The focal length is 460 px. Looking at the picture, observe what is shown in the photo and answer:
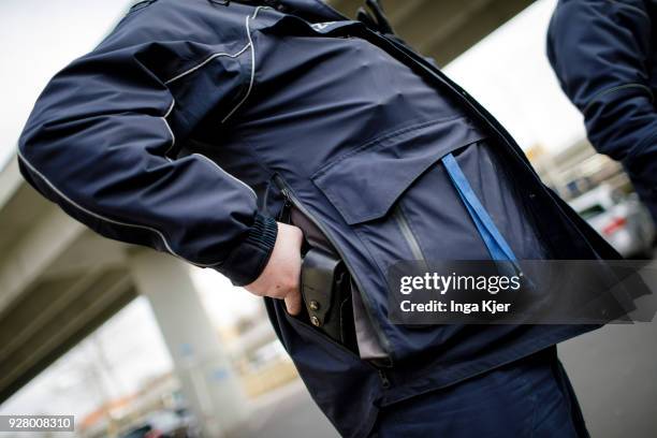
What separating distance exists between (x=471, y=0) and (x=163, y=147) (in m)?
8.81

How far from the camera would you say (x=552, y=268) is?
3.51ft

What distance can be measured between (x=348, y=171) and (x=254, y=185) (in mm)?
247

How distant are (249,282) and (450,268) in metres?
0.42

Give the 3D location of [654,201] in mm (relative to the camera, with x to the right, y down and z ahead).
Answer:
(1051, -57, 1495)

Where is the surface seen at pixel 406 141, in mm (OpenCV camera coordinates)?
(174, -174, 1038)

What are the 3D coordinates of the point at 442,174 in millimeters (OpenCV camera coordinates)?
(252, -98, 1021)

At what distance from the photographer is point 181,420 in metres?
11.7

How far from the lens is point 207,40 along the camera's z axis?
3.55ft

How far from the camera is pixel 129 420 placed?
2111cm

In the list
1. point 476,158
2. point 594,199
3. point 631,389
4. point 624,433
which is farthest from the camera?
point 594,199

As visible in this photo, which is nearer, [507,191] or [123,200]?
[123,200]

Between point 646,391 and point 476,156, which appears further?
point 646,391

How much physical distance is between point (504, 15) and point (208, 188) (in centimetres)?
976

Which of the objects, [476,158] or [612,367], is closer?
[476,158]

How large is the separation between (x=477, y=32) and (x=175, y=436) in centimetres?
1086

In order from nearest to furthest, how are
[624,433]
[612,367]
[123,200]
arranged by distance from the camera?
[123,200] < [624,433] < [612,367]

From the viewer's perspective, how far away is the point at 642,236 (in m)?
7.61

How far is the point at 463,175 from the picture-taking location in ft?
3.35

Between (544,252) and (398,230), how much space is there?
396mm

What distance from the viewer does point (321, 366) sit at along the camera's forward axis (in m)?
1.05

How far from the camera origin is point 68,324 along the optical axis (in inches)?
749

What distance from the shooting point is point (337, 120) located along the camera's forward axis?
1.04 meters
